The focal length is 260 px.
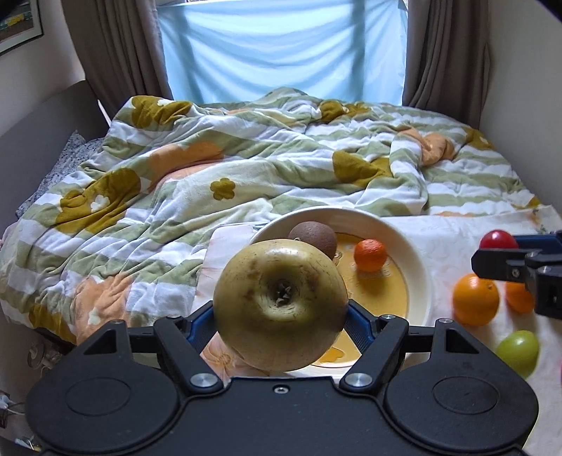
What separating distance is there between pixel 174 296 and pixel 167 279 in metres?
0.046

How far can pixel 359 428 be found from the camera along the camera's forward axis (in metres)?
0.045

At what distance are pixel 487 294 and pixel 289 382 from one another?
241 millimetres

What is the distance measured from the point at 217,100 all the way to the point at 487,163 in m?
1.360

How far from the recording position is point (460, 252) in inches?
11.07

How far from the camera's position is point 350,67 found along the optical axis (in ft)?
3.693

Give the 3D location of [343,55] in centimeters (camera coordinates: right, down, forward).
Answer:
(32.5, -99.4, 107.6)

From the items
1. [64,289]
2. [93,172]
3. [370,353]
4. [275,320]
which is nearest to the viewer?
[370,353]

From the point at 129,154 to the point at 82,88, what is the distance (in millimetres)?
724

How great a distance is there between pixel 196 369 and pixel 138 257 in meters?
0.594

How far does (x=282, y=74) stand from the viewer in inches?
46.29

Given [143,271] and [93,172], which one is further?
[93,172]

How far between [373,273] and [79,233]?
0.764m

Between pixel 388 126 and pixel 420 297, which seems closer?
pixel 420 297

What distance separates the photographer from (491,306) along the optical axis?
7.64 inches

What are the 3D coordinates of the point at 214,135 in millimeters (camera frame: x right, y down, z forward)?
(-204, -338, 736)

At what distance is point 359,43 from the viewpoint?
1.014 metres

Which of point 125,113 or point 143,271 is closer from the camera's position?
point 143,271

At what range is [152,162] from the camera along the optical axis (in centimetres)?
71.1

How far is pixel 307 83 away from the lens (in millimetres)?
1208

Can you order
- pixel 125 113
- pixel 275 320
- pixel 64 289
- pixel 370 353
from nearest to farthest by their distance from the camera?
pixel 370 353 → pixel 275 320 → pixel 64 289 → pixel 125 113

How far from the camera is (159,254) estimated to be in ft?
1.851

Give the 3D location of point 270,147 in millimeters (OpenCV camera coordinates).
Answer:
(-35, -304, 775)
